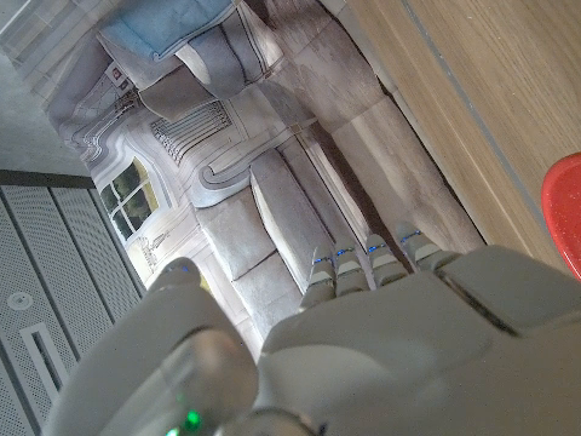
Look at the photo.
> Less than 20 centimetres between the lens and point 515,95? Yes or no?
no
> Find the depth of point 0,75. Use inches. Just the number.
38.8
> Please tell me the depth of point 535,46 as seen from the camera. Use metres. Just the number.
0.216
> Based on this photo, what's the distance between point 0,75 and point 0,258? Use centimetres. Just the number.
65.9
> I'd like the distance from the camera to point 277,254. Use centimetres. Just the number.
63.7
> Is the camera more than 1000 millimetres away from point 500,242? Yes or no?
no
